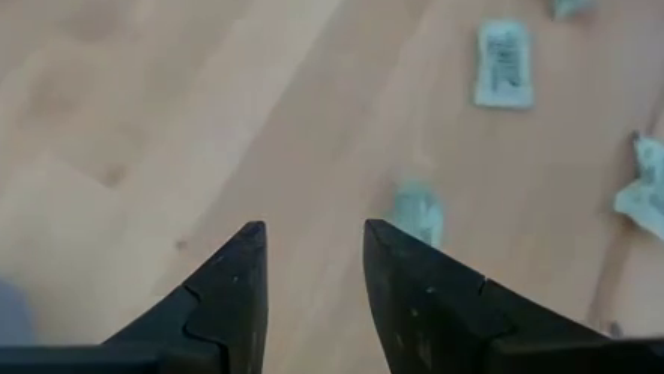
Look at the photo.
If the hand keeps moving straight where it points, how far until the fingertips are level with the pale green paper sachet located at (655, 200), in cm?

12.8 cm.

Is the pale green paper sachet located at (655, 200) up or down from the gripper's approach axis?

Down.

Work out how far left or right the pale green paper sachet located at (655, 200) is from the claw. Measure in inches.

7.4 in to the right.

